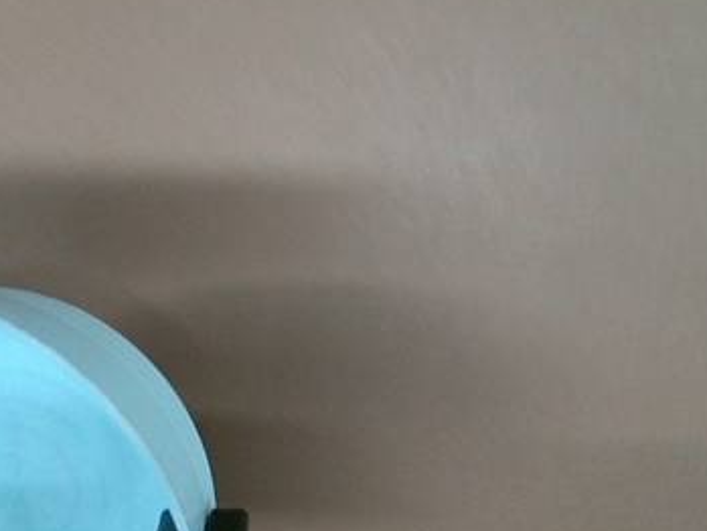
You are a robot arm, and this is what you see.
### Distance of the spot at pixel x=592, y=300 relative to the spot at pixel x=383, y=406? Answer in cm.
6.9

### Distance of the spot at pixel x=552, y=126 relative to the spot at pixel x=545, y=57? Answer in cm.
2.0

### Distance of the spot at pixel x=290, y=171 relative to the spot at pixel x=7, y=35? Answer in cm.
9.2

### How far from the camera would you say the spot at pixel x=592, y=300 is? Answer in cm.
24.1

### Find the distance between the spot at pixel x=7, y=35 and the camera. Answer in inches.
8.6

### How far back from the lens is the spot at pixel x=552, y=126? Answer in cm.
23.4

